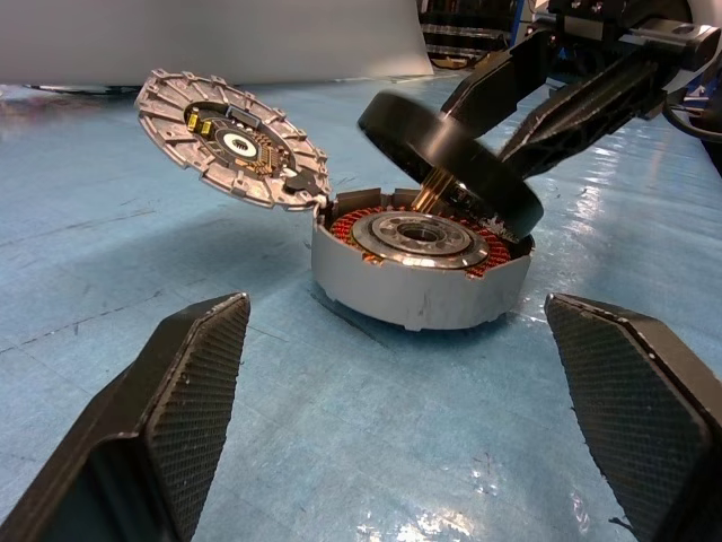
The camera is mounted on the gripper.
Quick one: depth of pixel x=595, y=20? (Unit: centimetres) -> 17.8 cm
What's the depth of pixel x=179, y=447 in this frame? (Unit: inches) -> 2.6 in
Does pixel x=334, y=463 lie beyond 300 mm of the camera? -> Nope
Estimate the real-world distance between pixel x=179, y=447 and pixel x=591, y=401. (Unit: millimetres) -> 73 mm
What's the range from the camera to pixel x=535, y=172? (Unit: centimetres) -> 17.1 cm
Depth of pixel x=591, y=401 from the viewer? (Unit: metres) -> 0.083 m
